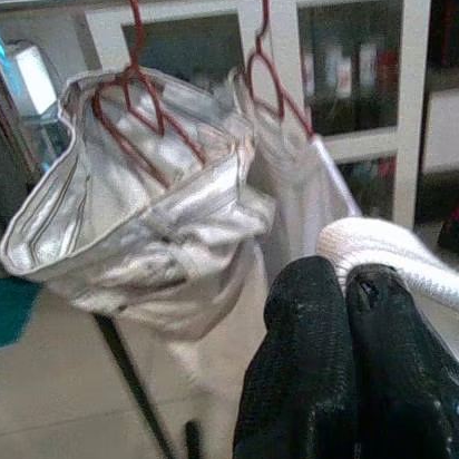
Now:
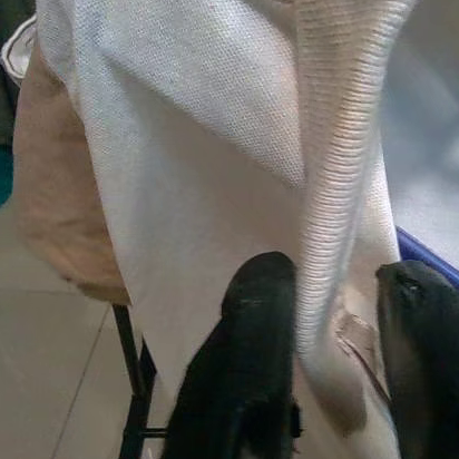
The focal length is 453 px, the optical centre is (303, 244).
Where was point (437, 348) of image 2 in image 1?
on the gripper
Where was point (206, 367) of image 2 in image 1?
on the gripper
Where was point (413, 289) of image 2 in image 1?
on the gripper
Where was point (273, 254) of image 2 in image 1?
on the gripper
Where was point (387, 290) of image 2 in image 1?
on the gripper
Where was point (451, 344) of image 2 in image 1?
on the gripper
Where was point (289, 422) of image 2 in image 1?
on the gripper
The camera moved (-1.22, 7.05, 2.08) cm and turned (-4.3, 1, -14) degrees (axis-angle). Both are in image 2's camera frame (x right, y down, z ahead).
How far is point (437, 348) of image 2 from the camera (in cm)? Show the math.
Match in image 1: it moves with the camera, so can't triangulate
Depth: about 6.9 cm
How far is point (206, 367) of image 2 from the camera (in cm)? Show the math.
Match in image 1: it moves with the camera, so can't triangulate
Depth: about 6.8 cm
